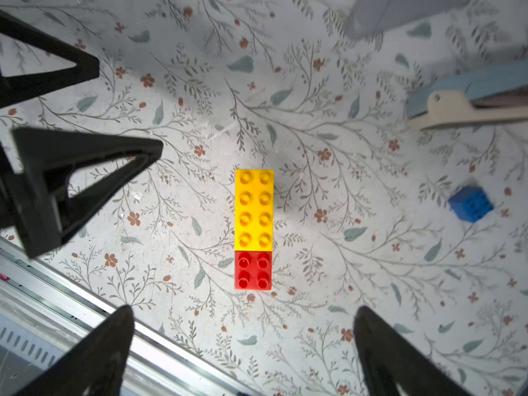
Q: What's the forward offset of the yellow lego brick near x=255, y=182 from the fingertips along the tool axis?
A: 10.7cm
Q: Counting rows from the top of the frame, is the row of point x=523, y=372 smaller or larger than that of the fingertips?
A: Larger
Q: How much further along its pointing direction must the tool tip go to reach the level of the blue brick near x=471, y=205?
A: 18.6cm
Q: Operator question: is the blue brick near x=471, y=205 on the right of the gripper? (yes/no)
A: Yes
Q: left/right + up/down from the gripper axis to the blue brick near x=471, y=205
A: 27.9cm right and 5.8cm down
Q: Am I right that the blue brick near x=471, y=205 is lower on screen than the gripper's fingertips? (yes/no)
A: No
